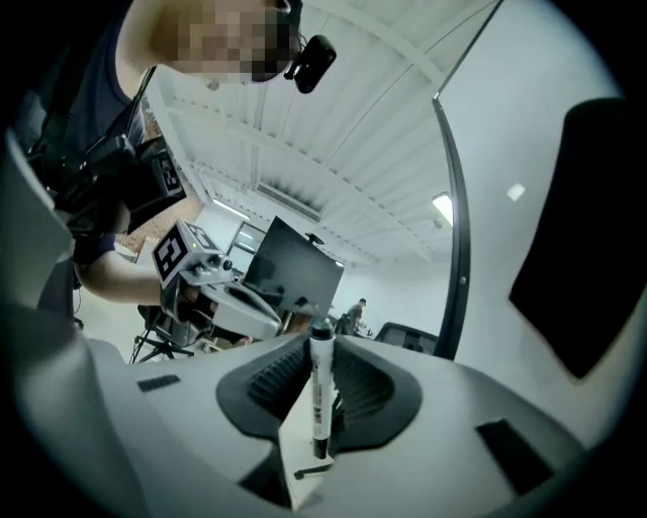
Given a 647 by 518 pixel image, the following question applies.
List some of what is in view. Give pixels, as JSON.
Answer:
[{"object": "black cap", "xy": [321, 330]}]

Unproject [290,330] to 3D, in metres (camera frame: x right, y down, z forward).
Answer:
(-0.387, 0.902, 1.770)

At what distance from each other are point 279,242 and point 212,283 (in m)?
1.150

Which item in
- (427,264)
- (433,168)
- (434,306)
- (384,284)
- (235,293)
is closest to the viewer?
(235,293)

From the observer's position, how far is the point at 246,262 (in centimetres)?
411.8

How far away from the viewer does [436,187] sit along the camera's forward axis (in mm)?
1630

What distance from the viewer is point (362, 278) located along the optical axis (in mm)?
4771

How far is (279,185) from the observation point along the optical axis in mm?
2899

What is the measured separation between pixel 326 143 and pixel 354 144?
37.0 cm

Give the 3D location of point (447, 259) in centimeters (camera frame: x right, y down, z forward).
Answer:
(259.0, 4.3, 264.8)

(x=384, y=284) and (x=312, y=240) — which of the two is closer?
(x=312, y=240)

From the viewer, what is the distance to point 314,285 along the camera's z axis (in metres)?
1.704

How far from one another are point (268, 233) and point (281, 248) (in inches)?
7.21

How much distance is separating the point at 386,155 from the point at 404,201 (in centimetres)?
84.3

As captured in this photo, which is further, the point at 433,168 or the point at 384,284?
the point at 384,284

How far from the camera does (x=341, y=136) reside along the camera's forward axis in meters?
1.526

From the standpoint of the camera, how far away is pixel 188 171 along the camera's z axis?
2617 mm

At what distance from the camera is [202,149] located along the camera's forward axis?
2.282 m
